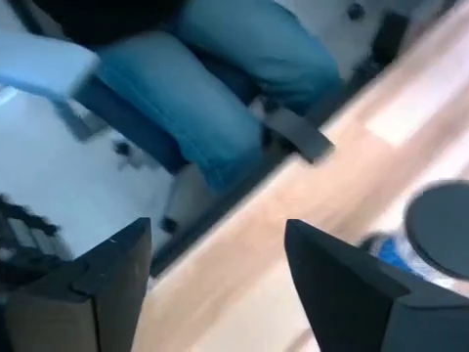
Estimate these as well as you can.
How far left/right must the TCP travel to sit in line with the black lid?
Approximately 4.3 inches to the right.
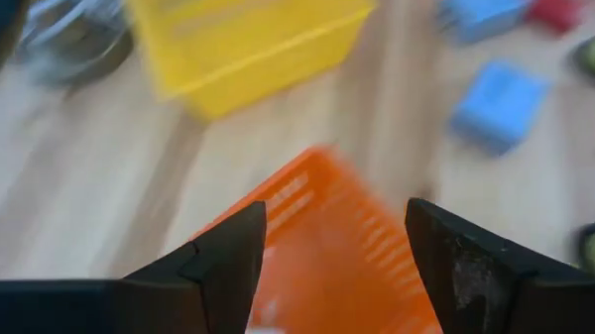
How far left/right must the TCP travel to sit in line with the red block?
Approximately 7.9 inches to the right.
